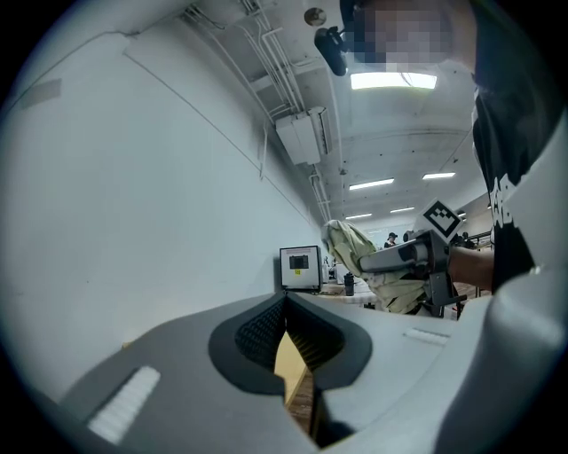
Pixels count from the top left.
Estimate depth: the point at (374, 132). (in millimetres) About 2343 mm from the camera.
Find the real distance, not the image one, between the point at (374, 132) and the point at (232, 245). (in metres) Roughly 3.614 m.
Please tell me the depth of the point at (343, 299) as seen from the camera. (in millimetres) Around 1001 mm.
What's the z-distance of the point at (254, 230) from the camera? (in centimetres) 126.8 cm, roughly.
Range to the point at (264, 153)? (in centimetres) I'd say 159.2 cm.
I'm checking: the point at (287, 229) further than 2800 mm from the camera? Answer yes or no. No.
